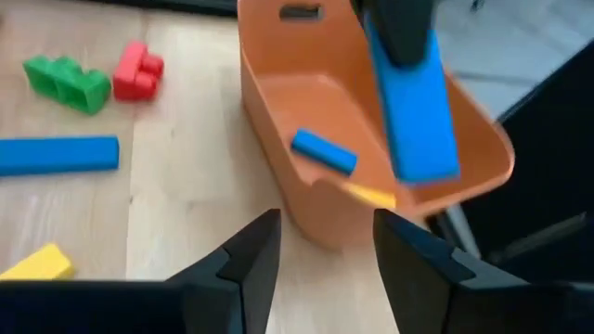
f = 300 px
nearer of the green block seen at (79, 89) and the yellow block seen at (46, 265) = The yellow block.
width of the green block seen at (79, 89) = 44 mm.
